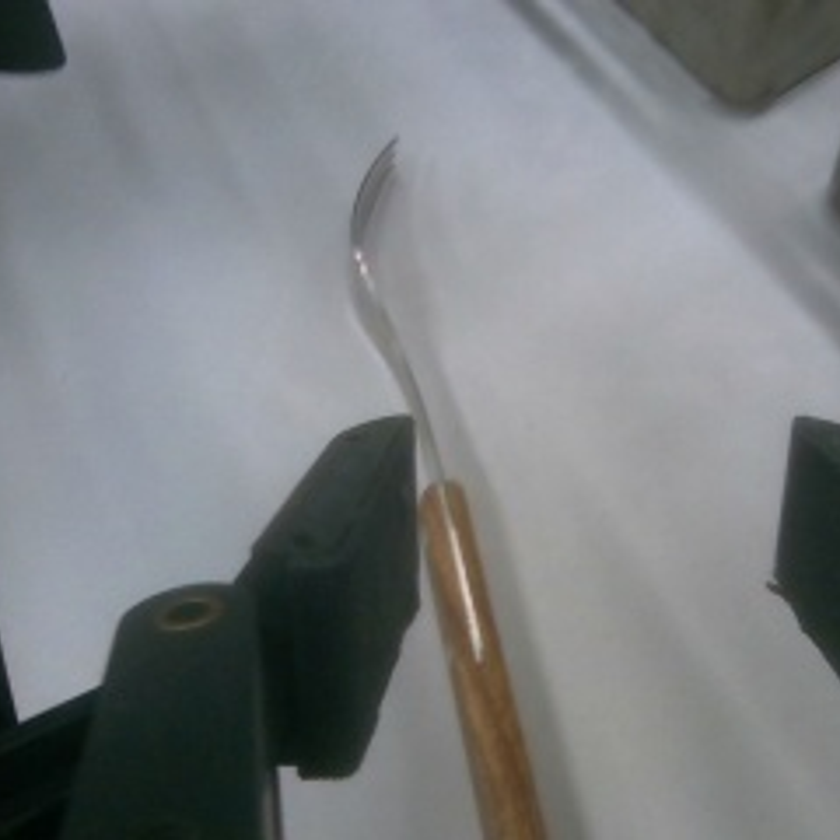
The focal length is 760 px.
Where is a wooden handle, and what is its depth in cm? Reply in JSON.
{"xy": [463, 600], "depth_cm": 17.0}
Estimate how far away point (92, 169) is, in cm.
24.4
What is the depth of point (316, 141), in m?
0.233
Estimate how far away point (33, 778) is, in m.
0.061
